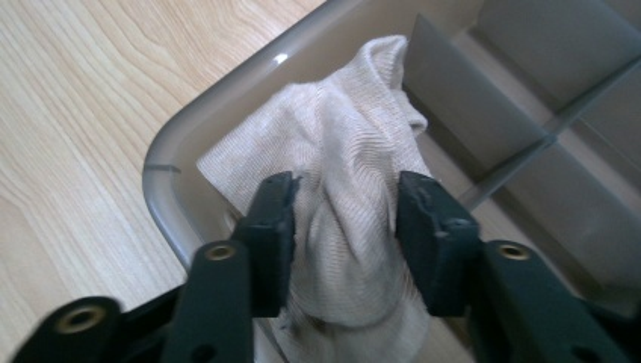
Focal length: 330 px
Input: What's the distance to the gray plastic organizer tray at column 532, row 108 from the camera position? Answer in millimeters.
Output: 180mm
